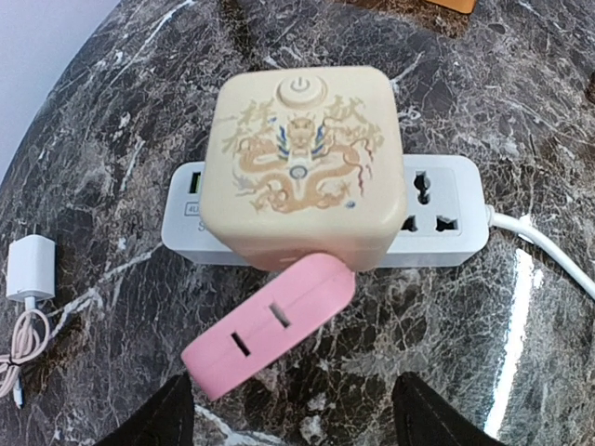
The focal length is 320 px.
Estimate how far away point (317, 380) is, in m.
0.146
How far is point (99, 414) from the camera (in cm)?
15.5
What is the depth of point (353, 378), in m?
0.143
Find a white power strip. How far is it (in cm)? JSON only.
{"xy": [444, 231], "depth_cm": 12.9}
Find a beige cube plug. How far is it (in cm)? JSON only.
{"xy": [302, 177], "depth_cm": 8.0}
